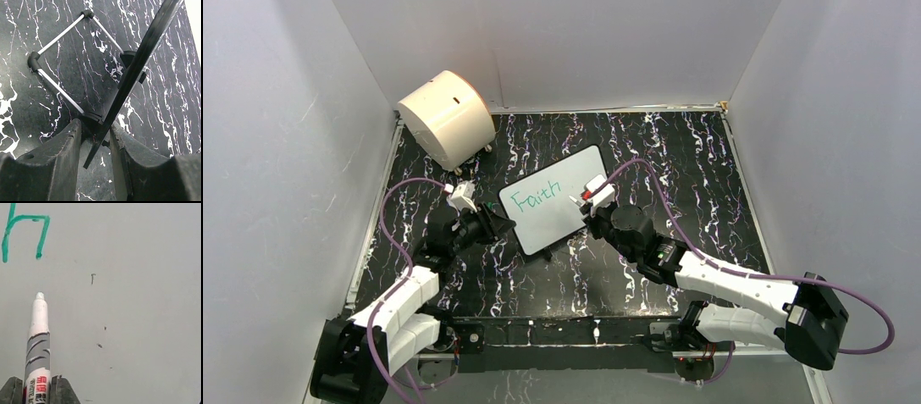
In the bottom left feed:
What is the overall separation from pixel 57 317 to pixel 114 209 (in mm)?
76

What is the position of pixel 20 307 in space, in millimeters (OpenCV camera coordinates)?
(-51, 3, 245)

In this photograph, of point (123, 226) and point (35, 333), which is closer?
point (35, 333)

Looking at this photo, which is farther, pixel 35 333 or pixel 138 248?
pixel 138 248

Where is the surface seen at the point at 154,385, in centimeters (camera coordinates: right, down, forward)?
(3.9, 6.0, 28.2)

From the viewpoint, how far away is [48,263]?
0.234 meters

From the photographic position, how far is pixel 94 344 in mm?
262

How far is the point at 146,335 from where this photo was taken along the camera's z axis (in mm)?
262

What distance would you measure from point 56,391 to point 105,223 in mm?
127

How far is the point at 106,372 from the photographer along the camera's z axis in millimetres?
273

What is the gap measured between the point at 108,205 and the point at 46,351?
10.3 centimetres

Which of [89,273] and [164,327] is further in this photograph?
[164,327]

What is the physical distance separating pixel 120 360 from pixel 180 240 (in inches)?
3.51

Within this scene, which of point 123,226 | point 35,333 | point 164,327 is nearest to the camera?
point 35,333

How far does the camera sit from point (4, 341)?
0.256 meters

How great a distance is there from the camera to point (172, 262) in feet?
0.788

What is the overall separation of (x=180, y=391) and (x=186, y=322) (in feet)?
0.189

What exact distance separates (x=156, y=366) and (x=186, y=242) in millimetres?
88

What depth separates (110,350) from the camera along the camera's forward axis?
26.5cm

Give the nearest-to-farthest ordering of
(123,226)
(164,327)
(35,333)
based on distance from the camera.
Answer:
(35,333) < (123,226) < (164,327)

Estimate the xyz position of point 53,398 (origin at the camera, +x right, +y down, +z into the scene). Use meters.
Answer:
(-0.016, 0.031, 0.124)

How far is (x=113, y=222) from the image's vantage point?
226 mm

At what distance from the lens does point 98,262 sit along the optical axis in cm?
23.6
